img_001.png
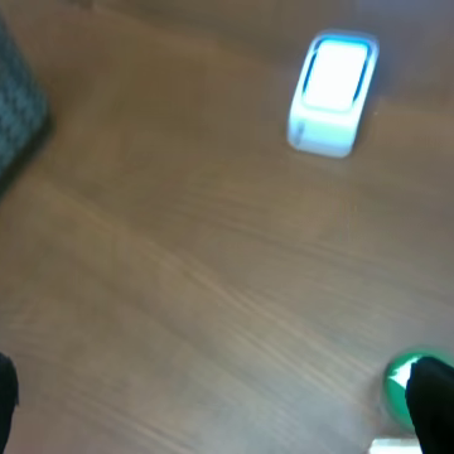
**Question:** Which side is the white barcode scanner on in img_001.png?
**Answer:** Right

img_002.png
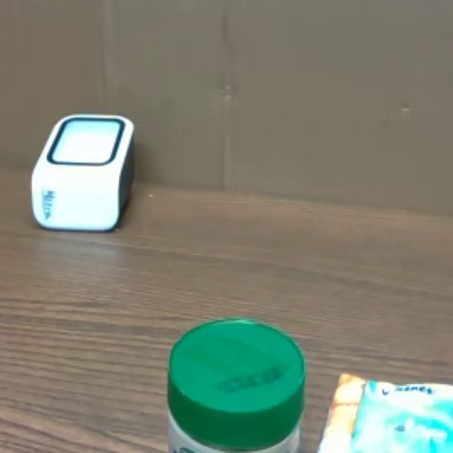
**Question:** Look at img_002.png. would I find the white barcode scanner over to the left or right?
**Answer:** Left

